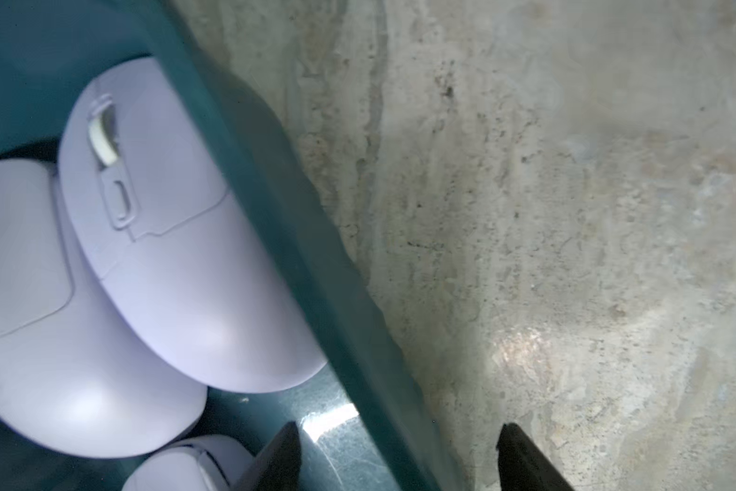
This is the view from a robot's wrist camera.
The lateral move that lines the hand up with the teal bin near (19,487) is 13.1cm to the left.
